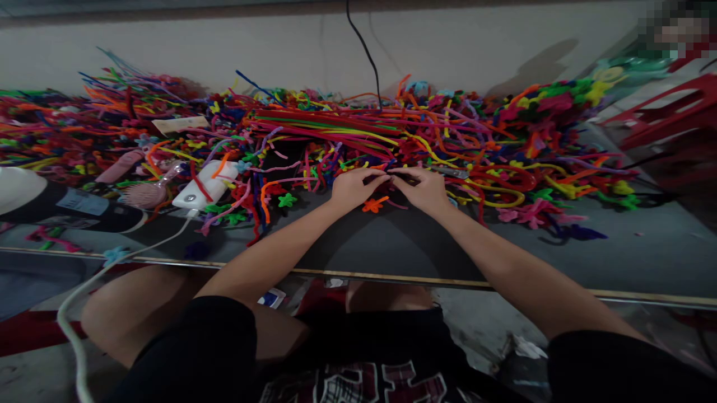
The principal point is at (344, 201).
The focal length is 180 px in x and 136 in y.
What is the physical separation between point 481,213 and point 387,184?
182mm

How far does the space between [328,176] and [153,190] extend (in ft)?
1.182

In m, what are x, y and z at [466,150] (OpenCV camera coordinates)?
(0.250, -0.138, 0.363)

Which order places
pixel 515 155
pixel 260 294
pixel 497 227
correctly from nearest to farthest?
pixel 260 294, pixel 497 227, pixel 515 155

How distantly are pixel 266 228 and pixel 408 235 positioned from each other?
0.256 m

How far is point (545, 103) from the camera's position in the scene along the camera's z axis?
0.921 feet

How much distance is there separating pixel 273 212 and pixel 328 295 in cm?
36.7

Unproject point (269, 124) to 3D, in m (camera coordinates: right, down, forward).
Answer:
(-0.158, -0.216, 0.376)

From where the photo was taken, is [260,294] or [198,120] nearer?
[260,294]

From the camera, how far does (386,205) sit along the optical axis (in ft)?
1.121

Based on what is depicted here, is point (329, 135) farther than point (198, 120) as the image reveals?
No

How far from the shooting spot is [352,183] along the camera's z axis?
0.970 ft

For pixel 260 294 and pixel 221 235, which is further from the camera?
pixel 221 235

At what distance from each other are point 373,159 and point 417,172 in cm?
12.0

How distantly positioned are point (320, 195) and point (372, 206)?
0.375 feet

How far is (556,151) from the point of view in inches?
12.59

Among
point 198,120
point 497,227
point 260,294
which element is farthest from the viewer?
point 198,120

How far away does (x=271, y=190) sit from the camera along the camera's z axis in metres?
0.341

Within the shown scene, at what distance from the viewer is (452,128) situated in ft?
1.182

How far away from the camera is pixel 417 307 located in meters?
0.368

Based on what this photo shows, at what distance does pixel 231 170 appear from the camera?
0.368m

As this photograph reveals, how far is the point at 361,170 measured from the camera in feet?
0.986

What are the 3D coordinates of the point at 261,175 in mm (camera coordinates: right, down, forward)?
(-169, -71, 361)
